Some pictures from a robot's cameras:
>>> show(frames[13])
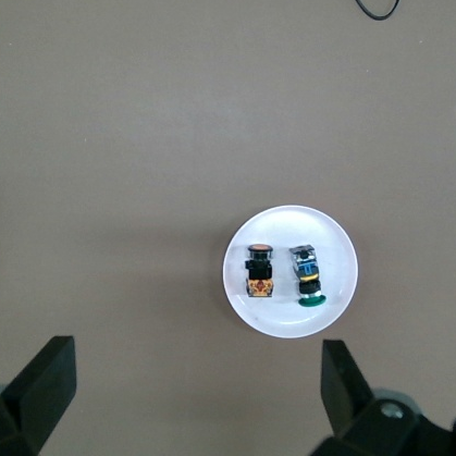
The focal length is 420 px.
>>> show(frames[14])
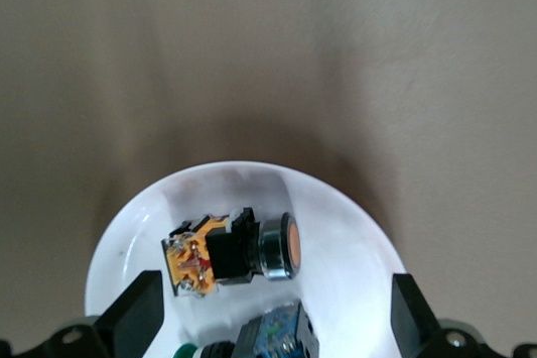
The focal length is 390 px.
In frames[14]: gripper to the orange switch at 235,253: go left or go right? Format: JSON {"value": "left"}
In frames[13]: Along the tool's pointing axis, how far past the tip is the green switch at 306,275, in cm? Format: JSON {"value_cm": 38.5}
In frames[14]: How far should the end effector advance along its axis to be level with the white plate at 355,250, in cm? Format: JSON {"value_cm": 5.5}
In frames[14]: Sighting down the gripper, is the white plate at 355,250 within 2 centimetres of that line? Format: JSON {"value": false}
